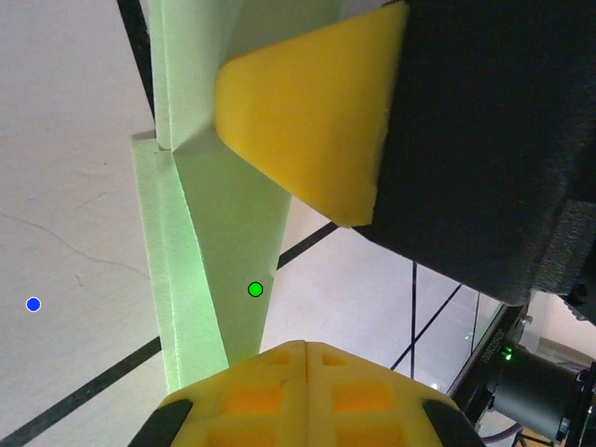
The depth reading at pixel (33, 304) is 6 centimeters.
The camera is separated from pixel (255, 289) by 10 centimeters.
